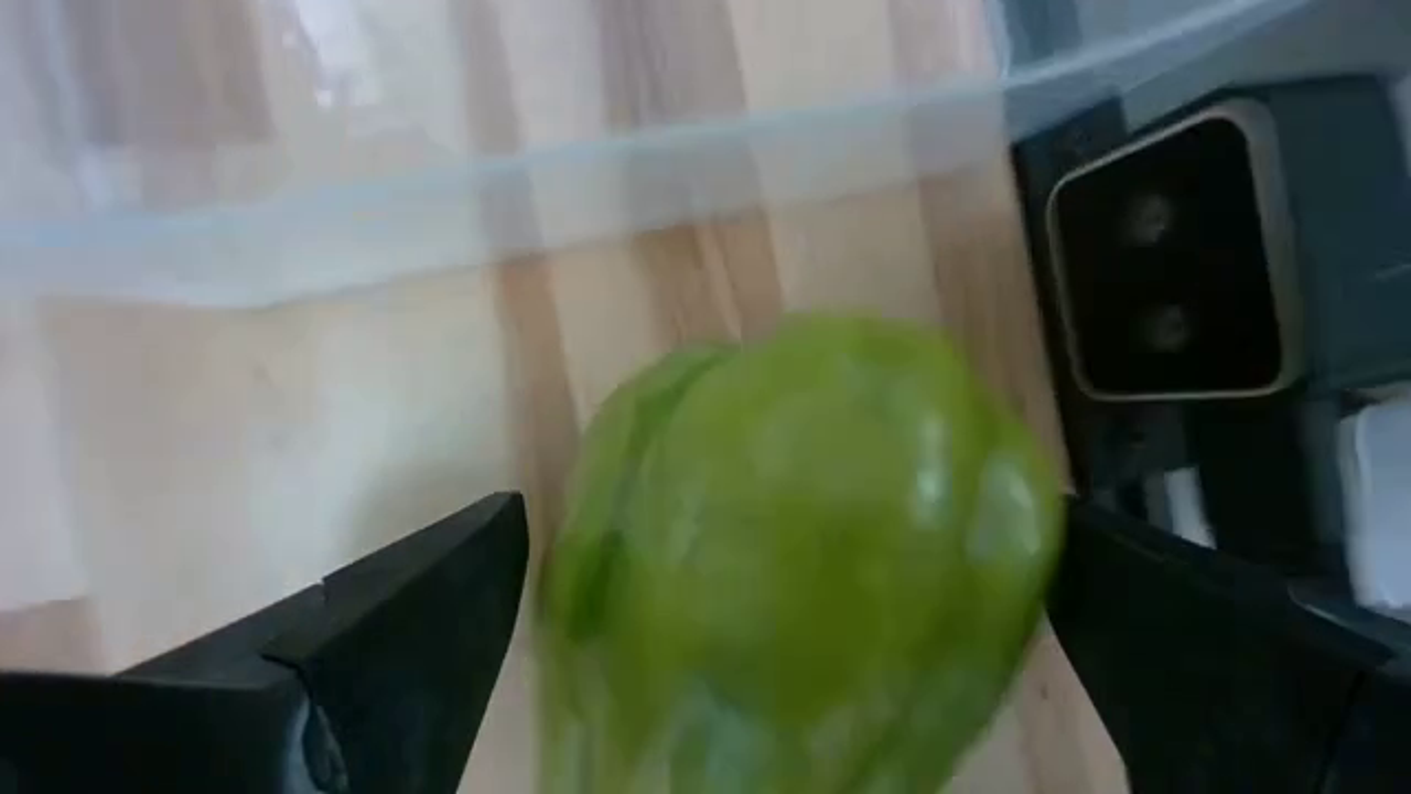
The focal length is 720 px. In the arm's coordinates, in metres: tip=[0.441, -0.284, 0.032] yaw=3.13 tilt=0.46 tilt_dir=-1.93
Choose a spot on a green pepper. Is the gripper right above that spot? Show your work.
Green pepper: at (794, 554)
Where the gripper would land: (778, 529)
Offset right in the image ≈ -0.005 m (measured in the arm's xy plane; from this camera angle, the point appears right of the landing spot)
Offset up in the image ≈ 0.000 m
Image right, in the arm's axes = (cos(yaw), sin(yaw)) = (cos(3.13), sin(3.13)) = (-1.000, 0.012)
Image up, in the arm's axes = (-sin(yaw), cos(yaw)) = (-0.012, -1.000)
Move = offset right * image right + offset up * image up = -0.005 * (-1.000, 0.012) + 0.000 * (-0.012, -1.000) = (0.005, 0.000) m
Goal = tip + move = (0.441, -0.284) + (0.005, 0.000) = (0.446, -0.284) m
Length of the move = sqrt(0.005^2 + 0.000^2) = 0.005 m
Lined up (within 0.02 m)? 0.005 < 0.02, so yes
